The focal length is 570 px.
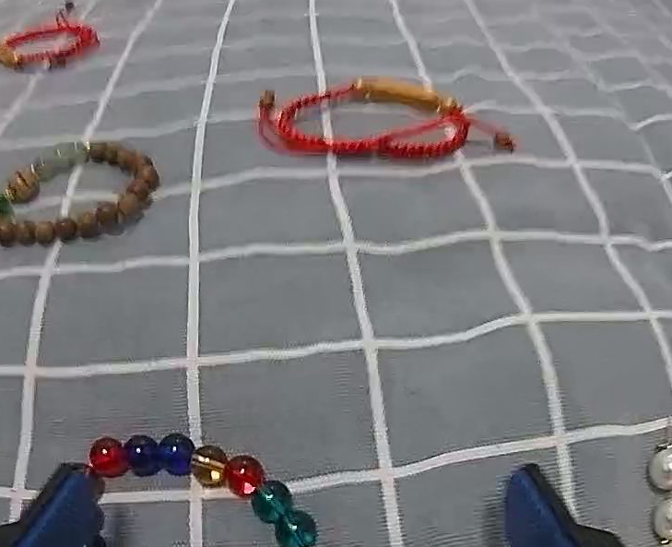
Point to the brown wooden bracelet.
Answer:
[73, 193]

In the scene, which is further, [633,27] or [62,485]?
[633,27]

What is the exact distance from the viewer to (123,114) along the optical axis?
23.0 centimetres

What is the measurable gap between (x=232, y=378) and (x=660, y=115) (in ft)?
0.806

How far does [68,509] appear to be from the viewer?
9.0cm

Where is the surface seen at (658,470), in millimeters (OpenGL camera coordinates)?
(94, -54, -137)

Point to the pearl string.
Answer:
(665, 515)

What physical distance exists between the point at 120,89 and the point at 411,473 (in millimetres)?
213

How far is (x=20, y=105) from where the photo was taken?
241mm

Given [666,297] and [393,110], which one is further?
[393,110]

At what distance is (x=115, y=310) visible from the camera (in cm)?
16.2

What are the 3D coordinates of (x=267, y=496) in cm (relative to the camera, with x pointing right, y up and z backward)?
(-1.6, -5.4, -12.9)

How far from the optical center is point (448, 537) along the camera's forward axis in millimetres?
127

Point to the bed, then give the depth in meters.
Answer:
(474,294), 0.172 meters

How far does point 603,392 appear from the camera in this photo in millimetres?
152

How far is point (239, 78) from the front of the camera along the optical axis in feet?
0.814

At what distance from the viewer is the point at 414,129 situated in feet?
0.717

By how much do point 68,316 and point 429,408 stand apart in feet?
0.360

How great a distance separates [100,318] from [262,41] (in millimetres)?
180

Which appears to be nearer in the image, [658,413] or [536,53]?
[658,413]
